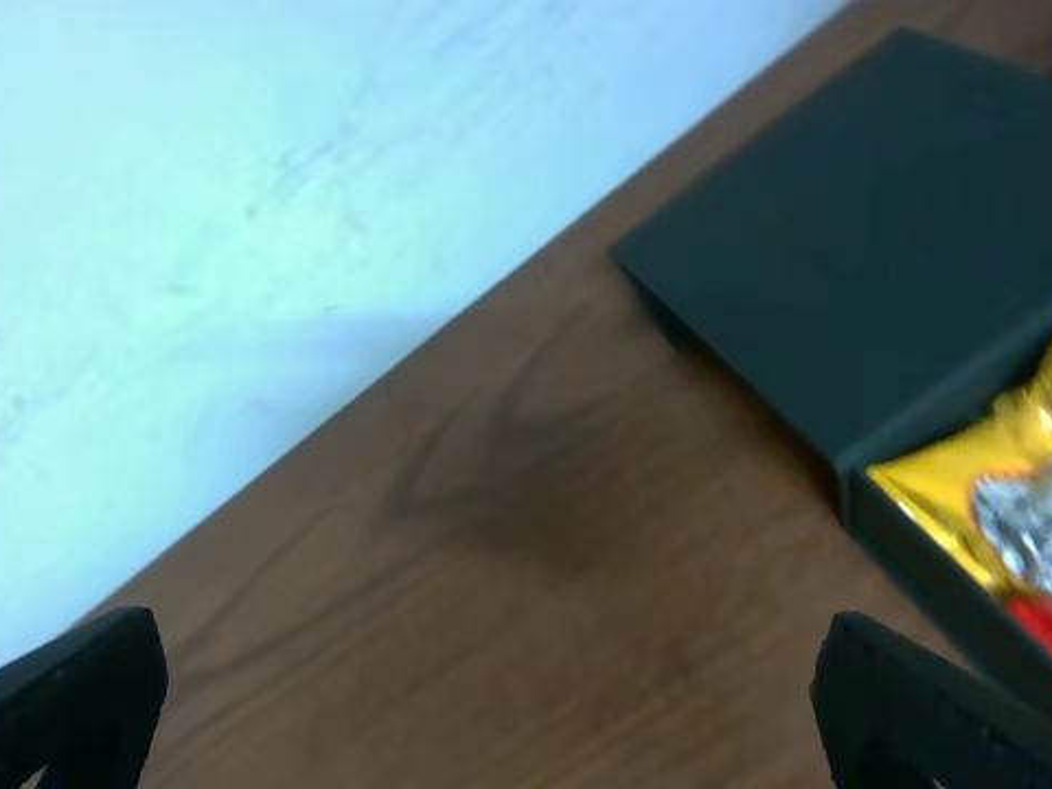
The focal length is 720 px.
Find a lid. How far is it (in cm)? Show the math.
Position in the image: (868, 259)
Edges: (746, 380), (1047, 80)
Apparent size = √((1047 - 746)² + (380 - 80)²) = 425 px
Actual size ≈ 19.8 cm
Distance = focal length × actual size / apparent size = 720 × 19.8 / 425 = 33.5 cm
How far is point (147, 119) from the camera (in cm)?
37.8
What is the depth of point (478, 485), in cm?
45.0
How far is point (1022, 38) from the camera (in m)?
0.431
